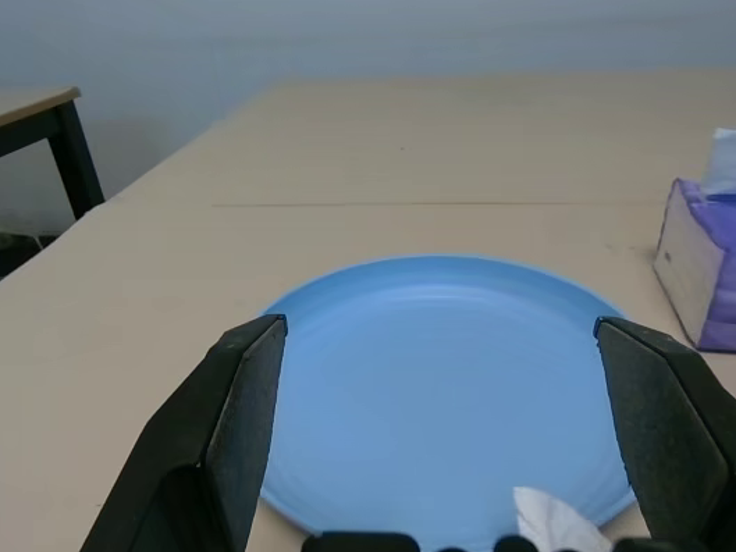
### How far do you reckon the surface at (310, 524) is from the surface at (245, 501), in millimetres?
Around 102 mm

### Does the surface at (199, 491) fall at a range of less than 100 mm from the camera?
Yep

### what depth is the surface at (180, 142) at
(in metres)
Around 1.539 m

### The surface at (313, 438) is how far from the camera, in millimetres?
Around 222 mm

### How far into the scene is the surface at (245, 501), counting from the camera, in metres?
Around 0.093 m

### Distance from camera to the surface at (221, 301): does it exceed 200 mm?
Yep

